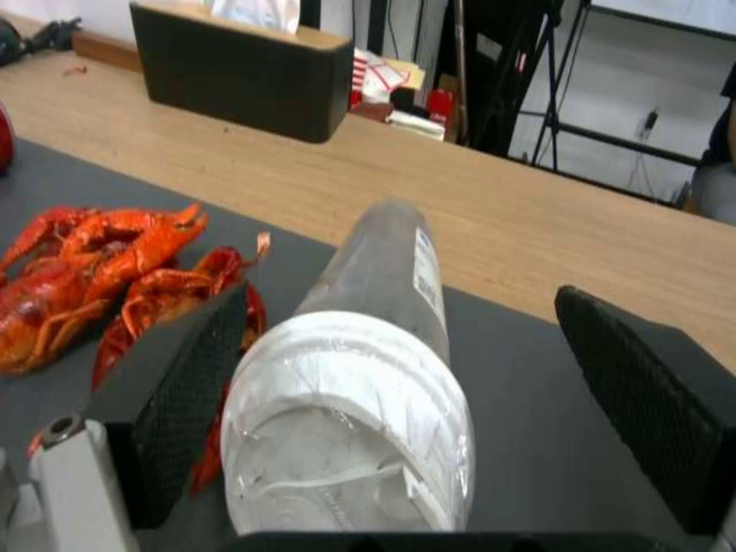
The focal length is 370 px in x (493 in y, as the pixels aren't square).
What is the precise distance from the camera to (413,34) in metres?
1.43

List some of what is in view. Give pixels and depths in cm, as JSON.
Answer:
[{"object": "white lidded cup", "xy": [360, 382], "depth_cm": 10.4}]

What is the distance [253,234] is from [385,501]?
22.6 centimetres

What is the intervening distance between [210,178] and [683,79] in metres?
2.65

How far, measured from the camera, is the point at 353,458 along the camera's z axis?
0.10 metres

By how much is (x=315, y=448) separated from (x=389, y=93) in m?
0.90

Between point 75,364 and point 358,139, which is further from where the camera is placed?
point 358,139

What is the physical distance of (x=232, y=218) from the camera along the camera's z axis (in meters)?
0.31

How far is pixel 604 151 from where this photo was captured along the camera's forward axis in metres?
2.31

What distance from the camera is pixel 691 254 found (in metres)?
0.37

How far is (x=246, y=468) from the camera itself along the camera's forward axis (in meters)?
0.12

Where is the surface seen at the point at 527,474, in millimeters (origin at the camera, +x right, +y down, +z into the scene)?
(82, 77, 191)

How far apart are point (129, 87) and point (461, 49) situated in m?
2.06

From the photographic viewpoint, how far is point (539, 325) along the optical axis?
0.27 meters

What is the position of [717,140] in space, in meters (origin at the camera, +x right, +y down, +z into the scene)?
(1.282, -0.378, 1.359)

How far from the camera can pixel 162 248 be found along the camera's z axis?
21.5cm

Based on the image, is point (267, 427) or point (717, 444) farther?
point (267, 427)
